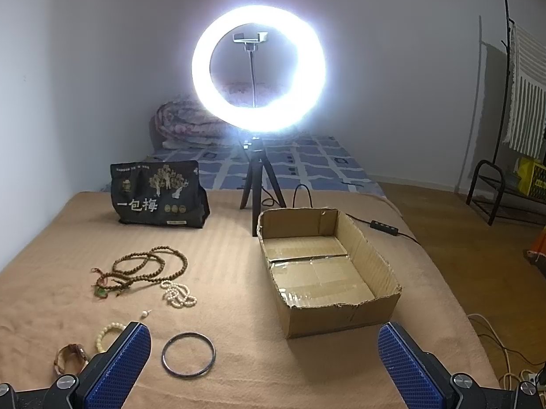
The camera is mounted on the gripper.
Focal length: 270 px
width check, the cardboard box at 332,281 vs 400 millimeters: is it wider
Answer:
No
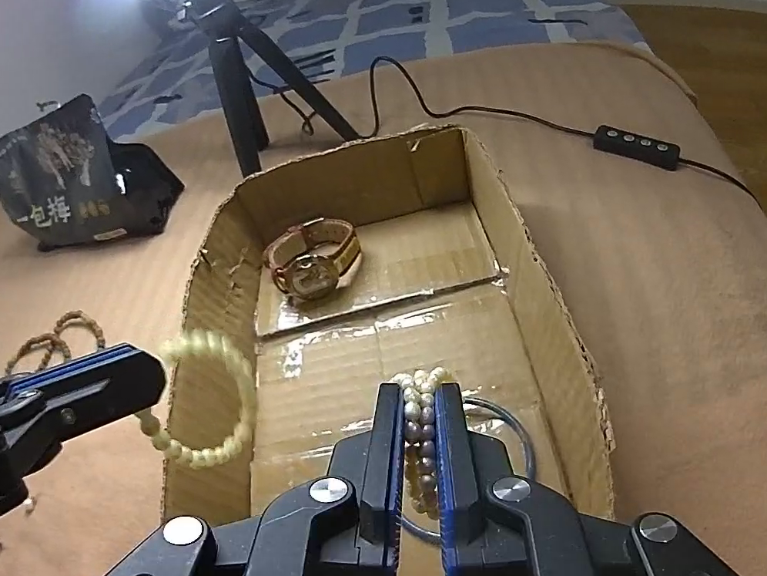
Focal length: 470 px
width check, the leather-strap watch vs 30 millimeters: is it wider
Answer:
Yes
